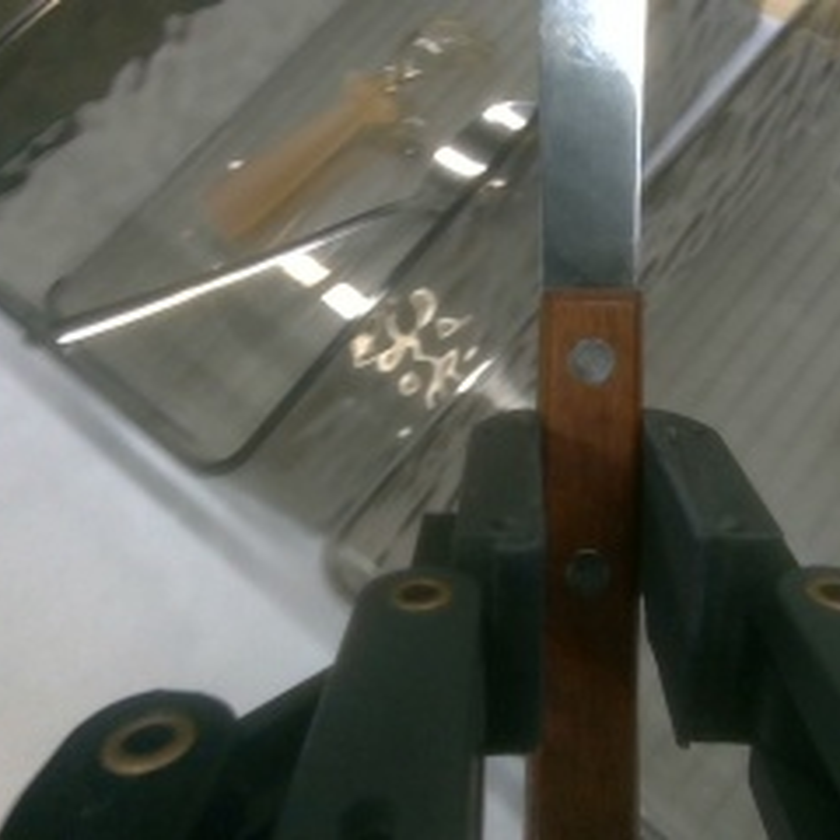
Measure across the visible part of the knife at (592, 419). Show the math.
Actual span ≈ 1.1 cm
Opposite edges: (545, 419), (639, 420)
Span in pixels = √((639 - 545)² + (420 - 419)²) = 94 px
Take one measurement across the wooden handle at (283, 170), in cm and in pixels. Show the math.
Actual span ≈ 8.2 cm
Opposite edges: (216, 223), (386, 89)
Span in pixels = √((386 - 216)² + (223 - 89)²) = 216 px
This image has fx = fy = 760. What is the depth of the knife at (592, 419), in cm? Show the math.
Depth = focal length · actual span / span in pixels = 760 · 1.1 / 94 = 8.9 cm
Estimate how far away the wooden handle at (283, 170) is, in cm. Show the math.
Depth = focal length · actual span / span in pixels = 760 · 8.2 / 216 = 28.9 cm
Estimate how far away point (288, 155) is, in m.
0.281
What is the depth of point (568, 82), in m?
0.089
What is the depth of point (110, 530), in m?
0.245
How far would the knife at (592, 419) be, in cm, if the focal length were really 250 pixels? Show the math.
Depth = focal length · actual span / span in pixels = 250 · 1.1 / 94 = 2.9 cm
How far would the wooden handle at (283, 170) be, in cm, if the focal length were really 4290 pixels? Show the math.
Depth = focal length · actual span / span in pixels = 4290 · 8.2 / 216 = 162.9 cm
